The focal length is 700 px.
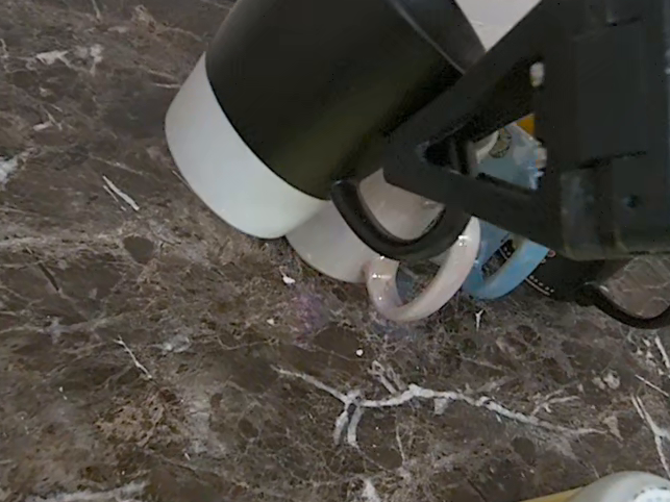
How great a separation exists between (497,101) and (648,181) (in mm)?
73

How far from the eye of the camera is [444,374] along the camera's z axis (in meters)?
0.42

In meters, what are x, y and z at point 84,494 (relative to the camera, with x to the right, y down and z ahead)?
(-0.105, 0.095, 0.294)

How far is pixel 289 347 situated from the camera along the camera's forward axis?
0.38 meters

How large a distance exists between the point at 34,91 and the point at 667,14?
35.5cm

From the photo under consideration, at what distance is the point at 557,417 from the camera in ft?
1.46

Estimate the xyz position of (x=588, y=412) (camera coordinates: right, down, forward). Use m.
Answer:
(0.166, 0.099, 0.459)

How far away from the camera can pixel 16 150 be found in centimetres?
37.4

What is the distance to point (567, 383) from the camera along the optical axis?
1.527 feet

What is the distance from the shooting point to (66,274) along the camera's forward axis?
1.136 ft

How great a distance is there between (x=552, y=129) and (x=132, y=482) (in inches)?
9.09

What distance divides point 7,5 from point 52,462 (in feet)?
0.90

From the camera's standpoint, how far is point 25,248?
1.134 feet

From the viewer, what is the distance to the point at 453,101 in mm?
218

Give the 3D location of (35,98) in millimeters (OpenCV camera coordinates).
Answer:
(-171, -81, 400)

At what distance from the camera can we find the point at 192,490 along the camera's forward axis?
315 mm
